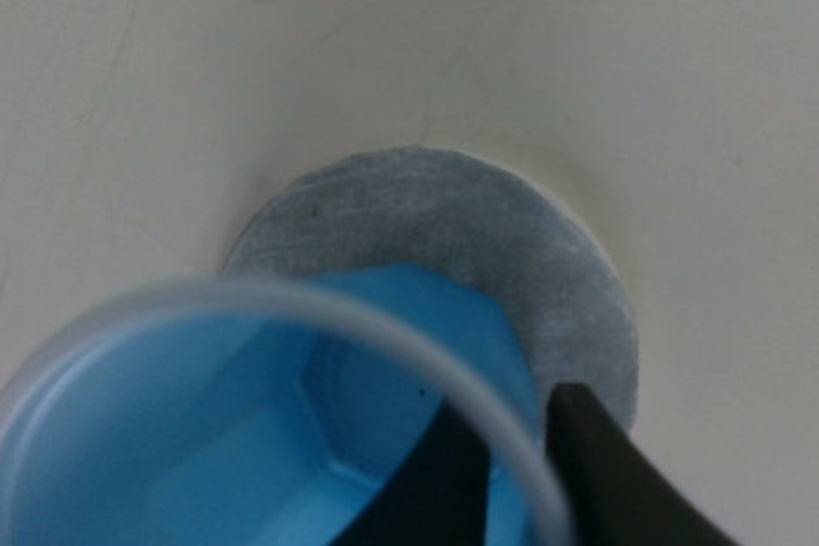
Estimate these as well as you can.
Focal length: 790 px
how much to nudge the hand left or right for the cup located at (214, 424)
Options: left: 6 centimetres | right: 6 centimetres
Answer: left: 6 centimetres
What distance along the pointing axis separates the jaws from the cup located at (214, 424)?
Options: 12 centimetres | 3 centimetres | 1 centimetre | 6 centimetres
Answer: 3 centimetres
